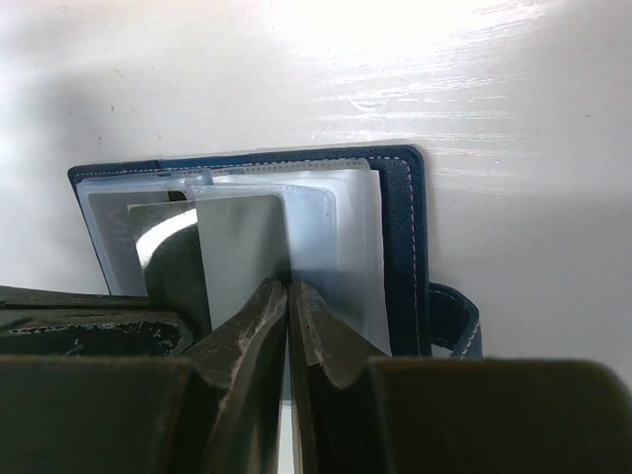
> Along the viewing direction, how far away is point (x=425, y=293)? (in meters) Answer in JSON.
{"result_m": 0.130}
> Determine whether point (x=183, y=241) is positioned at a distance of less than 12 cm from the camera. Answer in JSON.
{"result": false}
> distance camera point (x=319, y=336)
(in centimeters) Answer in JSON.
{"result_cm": 9.1}
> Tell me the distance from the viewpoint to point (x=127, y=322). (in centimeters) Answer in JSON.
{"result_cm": 14.7}
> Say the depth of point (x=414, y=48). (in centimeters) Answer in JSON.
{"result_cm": 10.9}
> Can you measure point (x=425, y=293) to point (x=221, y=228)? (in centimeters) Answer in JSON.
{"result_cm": 7.1}
